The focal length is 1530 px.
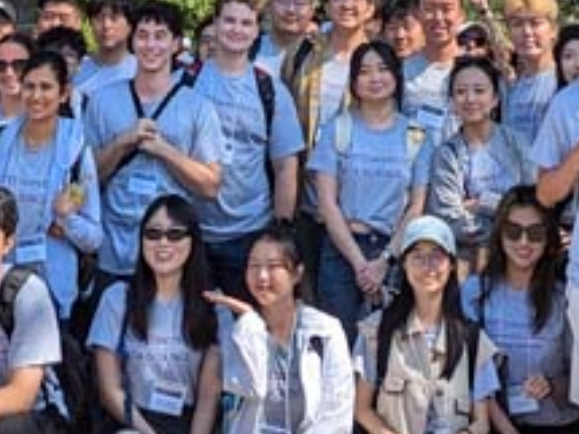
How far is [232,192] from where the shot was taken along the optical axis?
5.63 m

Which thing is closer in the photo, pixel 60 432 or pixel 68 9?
pixel 60 432

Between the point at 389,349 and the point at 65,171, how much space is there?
51.3 inches

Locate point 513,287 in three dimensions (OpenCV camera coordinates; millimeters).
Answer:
(767, 242, 5303)

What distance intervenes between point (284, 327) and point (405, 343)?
41 centimetres

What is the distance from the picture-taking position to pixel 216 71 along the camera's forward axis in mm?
5773

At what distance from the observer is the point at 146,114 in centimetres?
571

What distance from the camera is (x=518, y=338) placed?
5.25 meters

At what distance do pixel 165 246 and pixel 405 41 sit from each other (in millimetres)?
1955

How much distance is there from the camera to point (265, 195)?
5.70 meters

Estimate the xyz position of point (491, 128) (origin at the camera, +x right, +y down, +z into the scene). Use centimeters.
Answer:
(72, -32, 555)

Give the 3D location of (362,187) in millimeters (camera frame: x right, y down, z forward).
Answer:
(260, -107, 5552)

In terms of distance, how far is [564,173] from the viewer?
506 centimetres

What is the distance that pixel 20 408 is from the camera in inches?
188

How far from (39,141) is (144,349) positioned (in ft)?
2.85

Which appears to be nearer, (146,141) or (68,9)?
(146,141)

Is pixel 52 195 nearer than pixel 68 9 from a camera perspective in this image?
Yes

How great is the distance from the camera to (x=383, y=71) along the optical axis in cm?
550

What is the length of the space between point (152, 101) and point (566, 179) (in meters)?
1.62

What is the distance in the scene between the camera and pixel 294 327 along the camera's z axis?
16.4 feet

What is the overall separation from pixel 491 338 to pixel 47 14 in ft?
8.86
